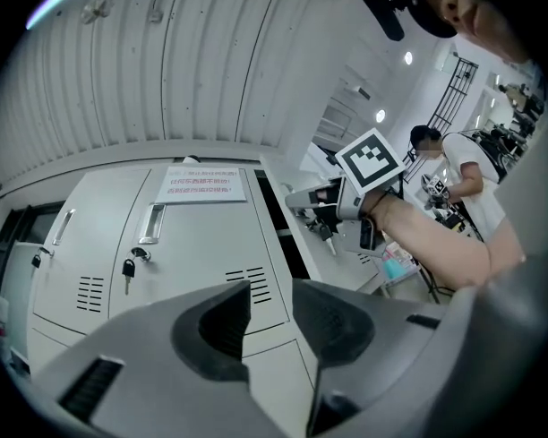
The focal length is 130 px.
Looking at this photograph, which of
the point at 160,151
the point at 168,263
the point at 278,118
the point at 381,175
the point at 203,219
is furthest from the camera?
the point at 278,118

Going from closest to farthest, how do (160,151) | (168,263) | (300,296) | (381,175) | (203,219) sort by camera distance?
(300,296), (381,175), (168,263), (203,219), (160,151)

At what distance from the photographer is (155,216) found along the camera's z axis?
8.99 inches

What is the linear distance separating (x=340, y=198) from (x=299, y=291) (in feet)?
0.421

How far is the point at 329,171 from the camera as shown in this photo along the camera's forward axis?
75.19 inches

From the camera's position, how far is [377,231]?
6.85 inches

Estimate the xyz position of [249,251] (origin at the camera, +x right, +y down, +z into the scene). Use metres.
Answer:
(-0.047, 0.062, 0.252)

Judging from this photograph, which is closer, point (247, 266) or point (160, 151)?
point (247, 266)

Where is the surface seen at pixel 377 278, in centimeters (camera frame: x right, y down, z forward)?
(27.6, 15.9, 29.6)

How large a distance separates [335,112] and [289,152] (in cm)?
377.3

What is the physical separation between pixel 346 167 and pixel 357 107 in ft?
18.318

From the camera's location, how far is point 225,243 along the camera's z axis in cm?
24.7

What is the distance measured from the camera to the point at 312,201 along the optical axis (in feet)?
0.686

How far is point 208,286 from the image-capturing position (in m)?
0.191

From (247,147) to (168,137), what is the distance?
0.819m

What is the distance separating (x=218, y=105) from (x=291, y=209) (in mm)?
1359

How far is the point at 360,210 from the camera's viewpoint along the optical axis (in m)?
0.155

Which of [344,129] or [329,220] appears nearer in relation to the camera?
[329,220]

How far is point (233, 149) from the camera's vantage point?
1229mm

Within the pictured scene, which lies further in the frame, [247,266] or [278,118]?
[278,118]

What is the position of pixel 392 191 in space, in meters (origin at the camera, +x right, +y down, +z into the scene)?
(0.166, -0.038, 0.152)

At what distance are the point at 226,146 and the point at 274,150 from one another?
1.820 feet

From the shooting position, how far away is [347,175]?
6.07 inches
